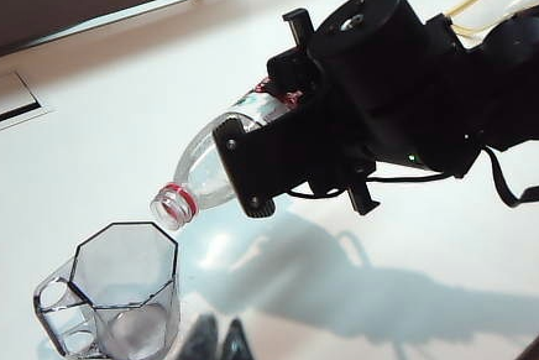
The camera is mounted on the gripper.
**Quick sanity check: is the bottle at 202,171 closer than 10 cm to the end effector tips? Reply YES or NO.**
NO

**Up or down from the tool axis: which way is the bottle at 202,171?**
down

